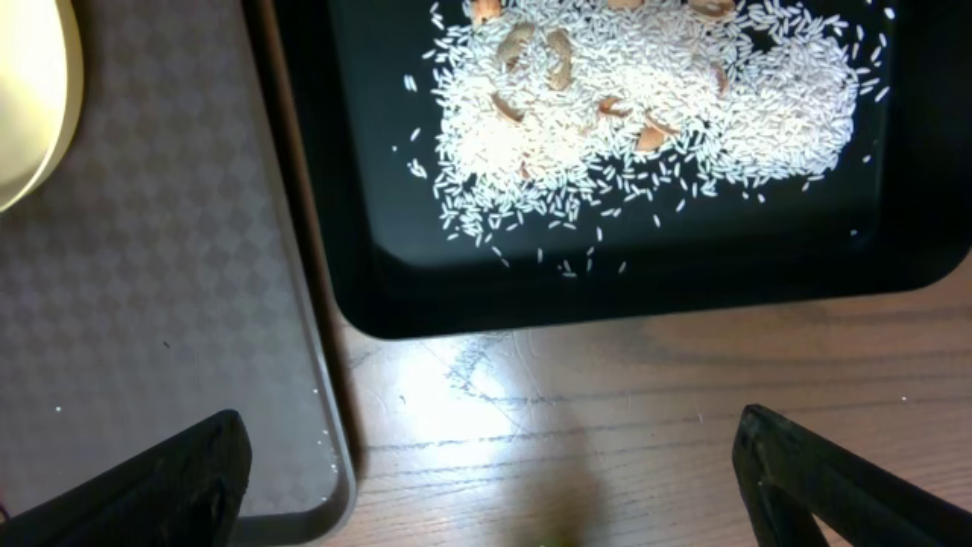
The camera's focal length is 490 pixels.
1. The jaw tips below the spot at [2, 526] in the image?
No.
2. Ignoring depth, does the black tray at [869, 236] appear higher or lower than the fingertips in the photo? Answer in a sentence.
The black tray at [869, 236] is higher in the photo.
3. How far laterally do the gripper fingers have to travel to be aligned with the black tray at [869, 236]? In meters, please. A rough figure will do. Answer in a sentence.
That's 0.19m right.
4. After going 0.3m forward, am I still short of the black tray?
no
